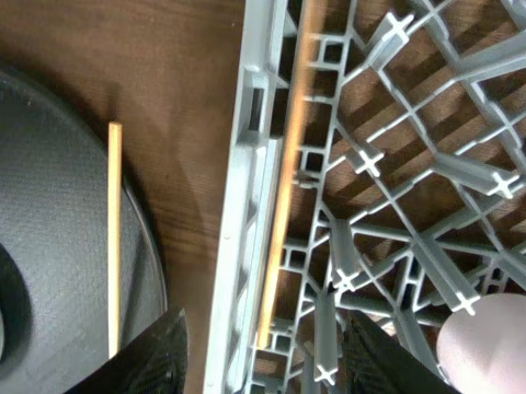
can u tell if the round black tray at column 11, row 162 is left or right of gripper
left

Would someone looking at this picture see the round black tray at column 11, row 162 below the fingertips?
no

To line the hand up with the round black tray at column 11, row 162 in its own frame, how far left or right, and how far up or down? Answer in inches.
left: 8.0 inches, down: 0.9 inches

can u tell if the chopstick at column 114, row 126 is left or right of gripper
left

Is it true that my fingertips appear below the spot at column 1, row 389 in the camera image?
no

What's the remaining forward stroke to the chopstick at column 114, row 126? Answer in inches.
6.4 inches

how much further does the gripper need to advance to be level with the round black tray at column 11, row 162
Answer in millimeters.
196 millimeters

